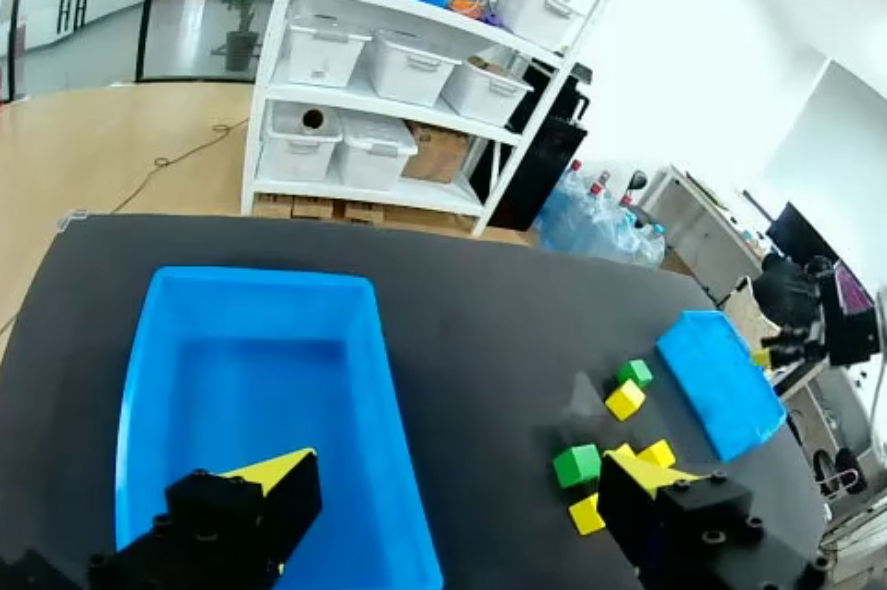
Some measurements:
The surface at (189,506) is 19.0 centimeters above the tabletop.
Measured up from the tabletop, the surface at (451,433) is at 0.0 centimeters.
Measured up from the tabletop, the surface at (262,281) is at 6.7 centimeters.
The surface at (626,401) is 2.1 centimeters above the tabletop.
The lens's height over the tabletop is 27.5 centimeters.
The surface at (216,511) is 19.3 centimeters above the tabletop.
